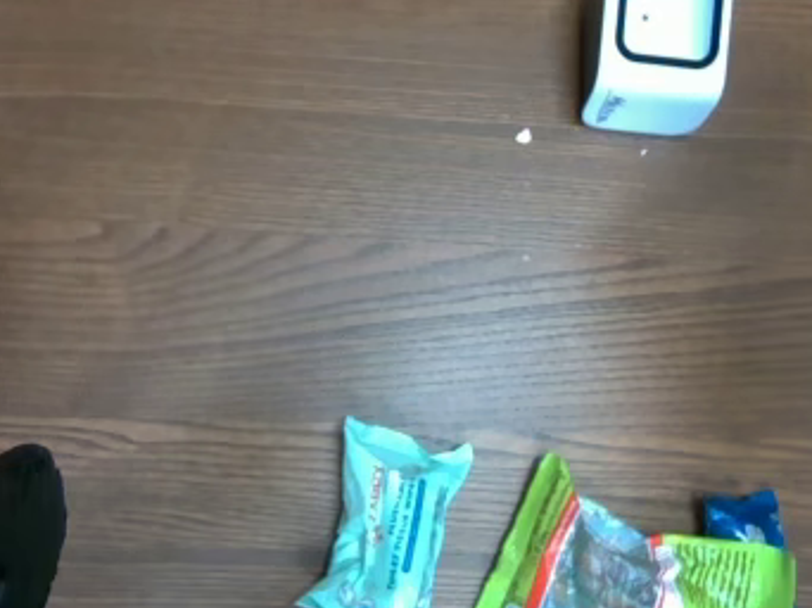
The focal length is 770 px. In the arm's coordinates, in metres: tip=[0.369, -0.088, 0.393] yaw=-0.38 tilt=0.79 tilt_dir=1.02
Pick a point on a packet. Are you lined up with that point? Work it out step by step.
Packet: pixel (373, 594)
Where the gripper would land if lowered vertically: (346, 476)
Error right in the image ≈ 0.018 m
Error up in the image ≈ -0.062 m
Image right, in the arm's axes = (cos(yaw), sin(yaw)) = (cos(-0.38), sin(-0.38)) = (0.929, -0.371)
Image up, in the arm's axes = (-sin(yaw), cos(yaw)) = (0.371, 0.929)
Move = error right × image right + error up × image up = 0.018 × (0.929, -0.371) + (-0.062) × (0.371, 0.929) = (-0.006, -0.064) m
Goal = tip + move = (0.369, -0.088) + (-0.006, -0.064) = (0.363, -0.152) m
Distance to move = √((-0.006)² + (-0.064)²) = 0.064 m
Lined up (within 0.02 m)? 0.064 ≥ 0.02, so no
